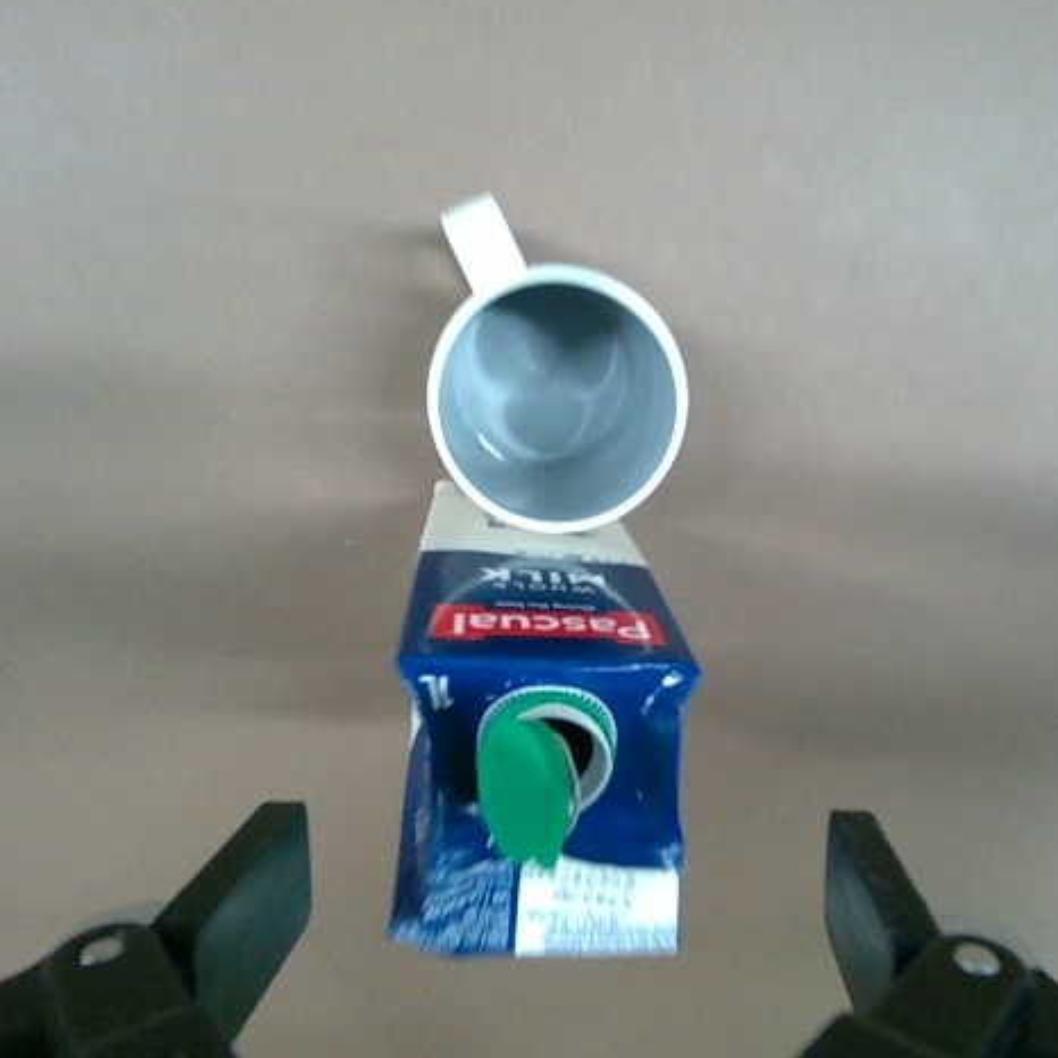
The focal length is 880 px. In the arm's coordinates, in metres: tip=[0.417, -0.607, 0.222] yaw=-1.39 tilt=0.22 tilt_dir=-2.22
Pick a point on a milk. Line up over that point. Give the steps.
Milk: pixel (548, 766)
Where the gripper would land: (562, 813)
Error right in the picture ≈ -0.002 m
Error up in the picture ≈ 0.009 m
Picture right, in the arm's axes = (cos(yaw), sin(yaw)) = (cos(-1.39), sin(-1.39)) = (0.180, -0.984)
Picture up, in the arm's axes = (-sin(yaw), cos(yaw)) = (0.984, 0.180)
Move = error right × picture right + error up × picture up = -0.002 × (0.180, -0.984) + 0.009 × (0.984, 0.180) = (0.008, 0.004) m
Target = tip + move = (0.417, -0.607) + (0.008, 0.004) = (0.425, -0.603) m
Length of the move = √(0.008² + 0.004²) = 0.009 m
Lined up to begin with (within 0.02 m)? 0.009 < 0.02, so yes
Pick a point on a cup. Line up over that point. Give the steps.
Cup: pixel (557, 398)
Where the gripper would land: (562, 813)
Error right in the picture ≈ 0.017 m
Error up in the picture ≈ 0.062 m
Picture right, in the arm's axes = (cos(yaw), sin(yaw)) = (cos(-1.39), sin(-1.39)) = (0.180, -0.984)
Picture up, in the arm's axes = (-sin(yaw), cos(yaw)) = (0.984, 0.180)
Move = error right × picture right + error up × picture up = 0.017 × (0.180, -0.984) + 0.062 × (0.984, 0.180) = (0.064, -0.006) m
Target = tip + move = (0.417, -0.607) + (0.064, -0.006) = (0.481, -0.613) m
Length of the move = √(0.064² + (-0.006)²) = 0.064 m
Lined up to begin with (within 0.02 m)? 0.064 ≥ 0.02, so no
